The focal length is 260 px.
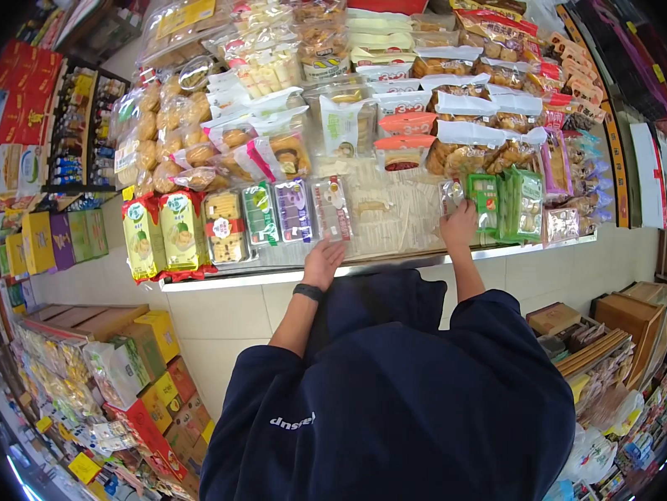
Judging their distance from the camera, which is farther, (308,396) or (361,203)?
(361,203)

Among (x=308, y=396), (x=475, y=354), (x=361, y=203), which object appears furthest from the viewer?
(x=361, y=203)

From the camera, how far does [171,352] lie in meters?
1.498

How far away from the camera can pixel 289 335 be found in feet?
1.501

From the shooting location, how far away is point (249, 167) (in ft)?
1.948

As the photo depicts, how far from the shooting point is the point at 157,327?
1.417m

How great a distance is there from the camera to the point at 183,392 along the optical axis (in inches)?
57.88

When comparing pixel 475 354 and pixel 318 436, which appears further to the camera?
pixel 475 354

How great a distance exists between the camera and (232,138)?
547 mm

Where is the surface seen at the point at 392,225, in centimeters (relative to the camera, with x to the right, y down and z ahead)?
(16.3, -6.8, 69.1)

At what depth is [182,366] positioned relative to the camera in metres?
1.610

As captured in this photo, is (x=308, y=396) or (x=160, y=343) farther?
(x=160, y=343)

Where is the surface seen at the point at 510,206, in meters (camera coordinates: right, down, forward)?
(0.468, -0.119, 0.552)

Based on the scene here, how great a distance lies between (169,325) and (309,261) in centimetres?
162.7

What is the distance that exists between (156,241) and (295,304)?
0.421m

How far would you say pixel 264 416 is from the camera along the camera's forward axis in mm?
261

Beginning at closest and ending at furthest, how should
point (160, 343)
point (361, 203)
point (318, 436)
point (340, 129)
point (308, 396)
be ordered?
point (318, 436) < point (308, 396) < point (340, 129) < point (361, 203) < point (160, 343)

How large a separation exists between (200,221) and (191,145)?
0.212 meters

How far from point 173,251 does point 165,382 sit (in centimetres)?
141.0

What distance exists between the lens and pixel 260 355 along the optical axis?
0.405 m

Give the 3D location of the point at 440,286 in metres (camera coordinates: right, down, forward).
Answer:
(0.261, 0.087, 0.584)

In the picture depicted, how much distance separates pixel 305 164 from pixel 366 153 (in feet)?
0.537

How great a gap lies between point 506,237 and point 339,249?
18.22 inches
